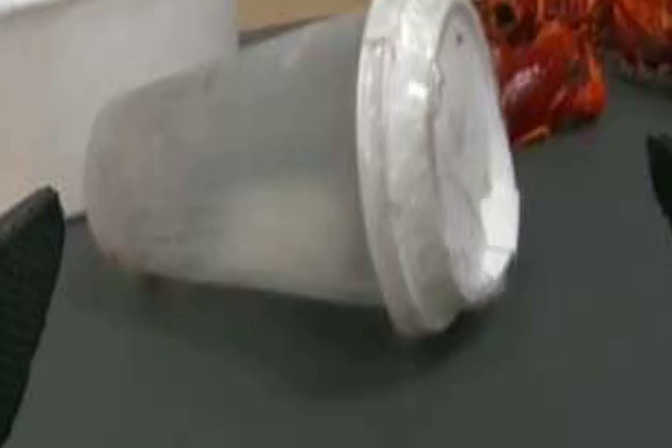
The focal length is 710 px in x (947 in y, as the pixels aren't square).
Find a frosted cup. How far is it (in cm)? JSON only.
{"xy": [328, 166], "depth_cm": 20.4}
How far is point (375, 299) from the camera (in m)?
0.218
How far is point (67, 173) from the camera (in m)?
0.341
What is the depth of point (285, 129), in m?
0.218
